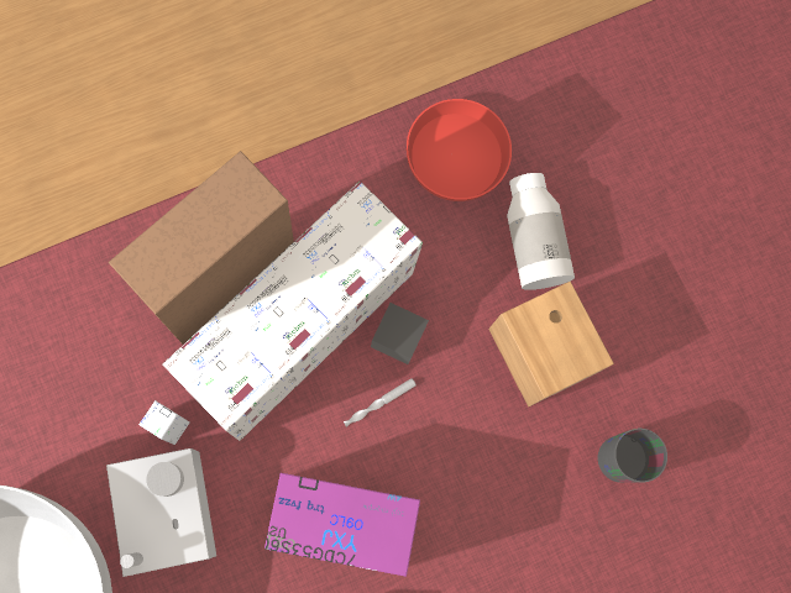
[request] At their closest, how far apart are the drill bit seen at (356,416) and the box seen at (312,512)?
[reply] 4.9cm
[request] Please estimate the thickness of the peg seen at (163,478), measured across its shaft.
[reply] 2.6cm
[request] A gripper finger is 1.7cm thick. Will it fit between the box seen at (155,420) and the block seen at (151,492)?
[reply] No
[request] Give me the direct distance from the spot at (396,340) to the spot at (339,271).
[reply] 9.5cm
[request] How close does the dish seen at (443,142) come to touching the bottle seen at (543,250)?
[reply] 0.6cm
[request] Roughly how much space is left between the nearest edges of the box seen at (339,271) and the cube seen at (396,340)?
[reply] 0.8cm
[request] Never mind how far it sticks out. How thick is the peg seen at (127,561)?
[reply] 1.0cm
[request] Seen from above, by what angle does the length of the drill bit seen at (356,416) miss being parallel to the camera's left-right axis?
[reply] 32°
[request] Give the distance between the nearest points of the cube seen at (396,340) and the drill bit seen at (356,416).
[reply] 1.2cm
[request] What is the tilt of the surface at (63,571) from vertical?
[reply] 90°
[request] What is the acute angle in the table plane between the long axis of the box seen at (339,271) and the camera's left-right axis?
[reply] 45°
